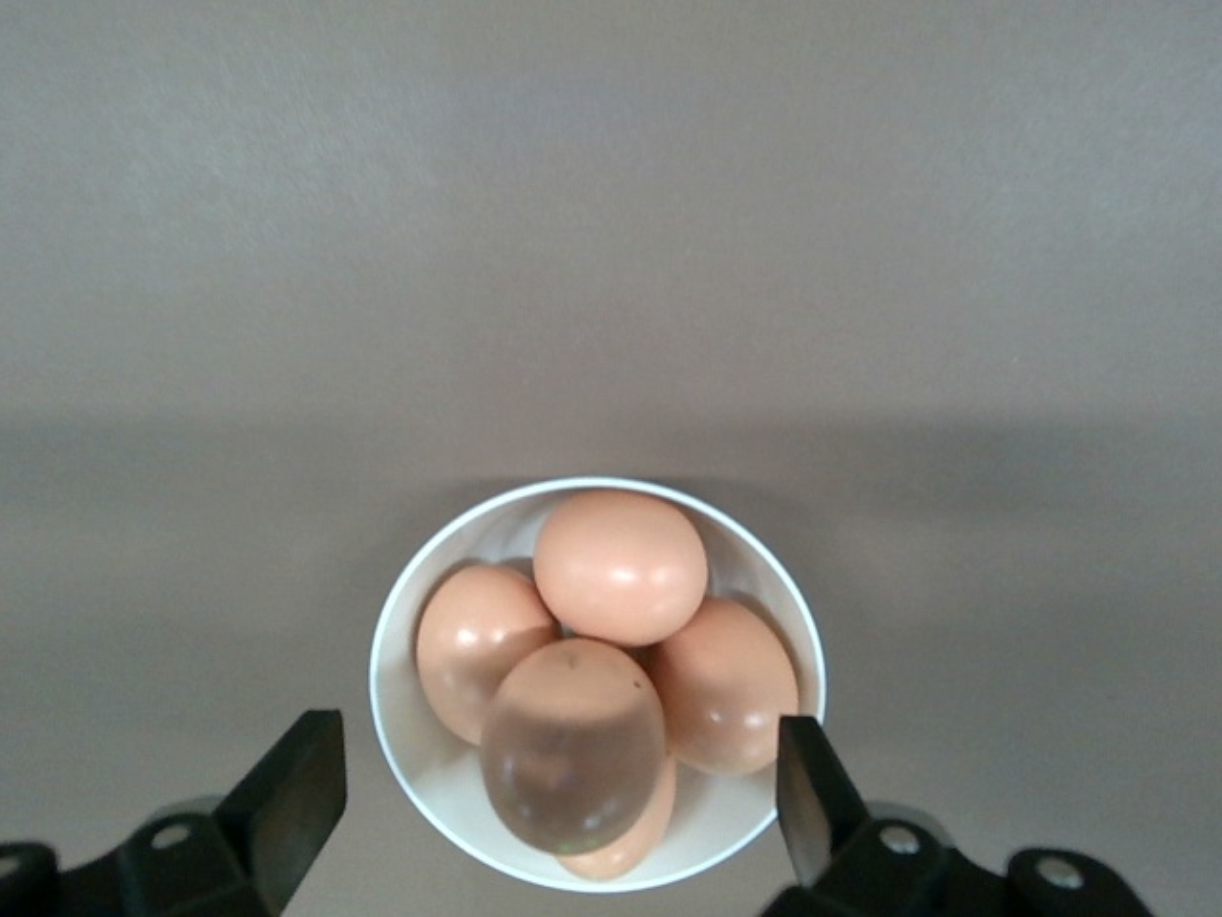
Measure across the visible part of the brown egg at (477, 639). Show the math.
True span: about 4.2 cm
Endpoints: (430, 702), (525, 577)
Span in pixels = sqrt((525 - 430)^2 + (702 - 577)^2) = 157 px
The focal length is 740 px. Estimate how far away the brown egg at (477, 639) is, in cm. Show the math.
Depth = focal length * true span / span in pixels = 740 * 4.2 / 157 = 19.8 cm
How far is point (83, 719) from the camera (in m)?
0.245
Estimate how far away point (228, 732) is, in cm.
24.5
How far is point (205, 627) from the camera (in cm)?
23.7
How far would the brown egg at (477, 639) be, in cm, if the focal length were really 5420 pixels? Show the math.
Depth = focal length * true span / span in pixels = 5420 * 4.2 / 157 = 145.0 cm
